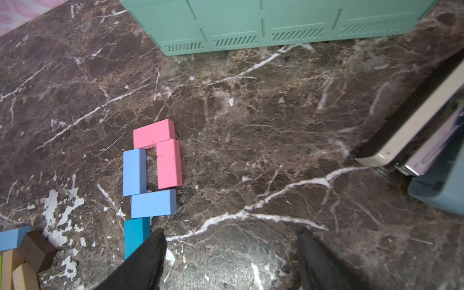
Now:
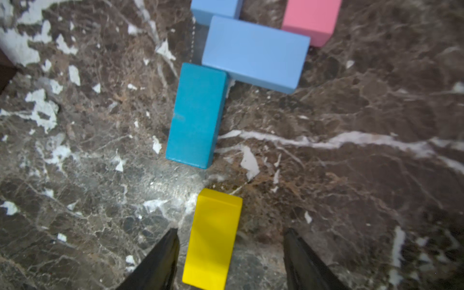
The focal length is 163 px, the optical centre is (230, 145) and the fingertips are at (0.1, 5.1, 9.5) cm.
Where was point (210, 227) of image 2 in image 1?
out of view
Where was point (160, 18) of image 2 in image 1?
[116, 198]
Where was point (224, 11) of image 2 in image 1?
[135, 192]
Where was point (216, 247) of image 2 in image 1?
out of view
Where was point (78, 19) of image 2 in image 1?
[83, 213]
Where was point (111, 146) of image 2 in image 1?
[103, 275]
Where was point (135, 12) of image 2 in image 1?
[105, 200]
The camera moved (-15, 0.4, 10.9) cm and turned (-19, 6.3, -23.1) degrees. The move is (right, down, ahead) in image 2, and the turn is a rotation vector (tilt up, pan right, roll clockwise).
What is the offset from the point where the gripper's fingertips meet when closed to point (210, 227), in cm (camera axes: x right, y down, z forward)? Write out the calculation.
Match in image 1: out of view, so can't triangulate
Depth by eye ~ 10.9 cm
Right of the camera ~ -1.3 cm
Down from the camera ~ 5.1 cm
From the fingertips = (right, down, depth) - fingertips = (-1.3, 5.1, 10.9) - (0.1, 5.1, 9.5) = (-1.4, 0.0, 1.4) cm
Between the fingers? maybe
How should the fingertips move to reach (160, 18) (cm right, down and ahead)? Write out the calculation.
Match in image 1: (116, 198)
Lens distortion: small
Corrected for the turn = (116, 198) rotated by (19, -6.3, 23.1) degrees = (86, 90)
Parallax in x = 86 - 160 = -74 px
Pixels from centre = 86 - 230 = -144 px
Depth = (focal length * move right - pixels from centre * move ahead) / parallax = (163 * (-15) - (-144) * 10.9) / (-74) = (-2445 - (-1569.6)) / (-74) = -875.4 / (-74) = 11.8 cm
Right of the camera ~ -5.0 cm
Down from the camera ~ -8.6 cm
From the fingertips = (right, down, depth) - fingertips = (-5.0, -8.6, 11.8) - (0.1, 5.1, 9.5) = (-5.1, -13.7, 2.3) cm
Between the fingers? no
